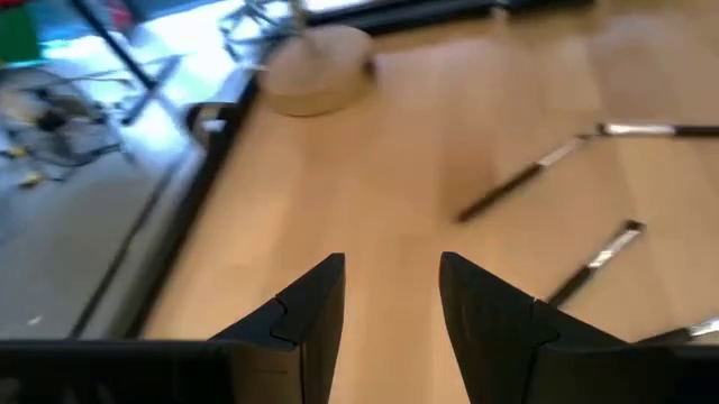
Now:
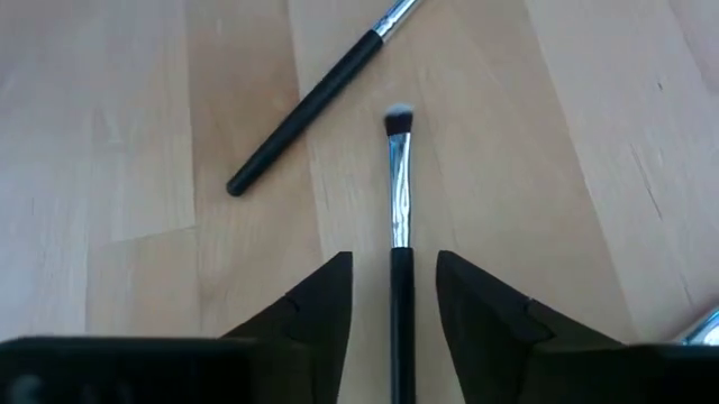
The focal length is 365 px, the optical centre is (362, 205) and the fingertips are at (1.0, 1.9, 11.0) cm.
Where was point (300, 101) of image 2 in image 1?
[494, 186]
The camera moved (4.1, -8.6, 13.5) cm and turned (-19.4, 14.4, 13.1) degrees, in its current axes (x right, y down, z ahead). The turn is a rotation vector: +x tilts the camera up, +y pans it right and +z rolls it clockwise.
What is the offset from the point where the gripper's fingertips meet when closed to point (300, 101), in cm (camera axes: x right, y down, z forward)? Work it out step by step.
In image 1: (494, 186)
Lens distortion: small
Without the rotation = (494, 186) rotated by (19.4, -14.4, -13.1) degrees = (382, 39)
Shift in x = 382 − 300 = 82 px
Pixels from centre = 382 − 362 = 20 px
Depth = (focal length × move right − pixels from centre × move ahead) / shift = (365 × 4.1 − 20 × 13.5) / 82 = (1496.5 − 270) / 82 = 1226.5 / 82 = 15.0 cm
Right of the camera = (x − centre x) × depth / focal length = (300 − 362) × 15.0 / 365 = -2.5 cm
Down from the camera = (y − centre y) × depth / focal length = (101 − 205) × 15.0 / 365 = -4.3 cm
Offset = (right, down, depth) − fingertips = (-2.5, -4.3, 15.0) − (1.0, 1.9, 11.0) = (-3.5, -6.2, 4.0) cm
Would the fingertips close on that exact spot? no
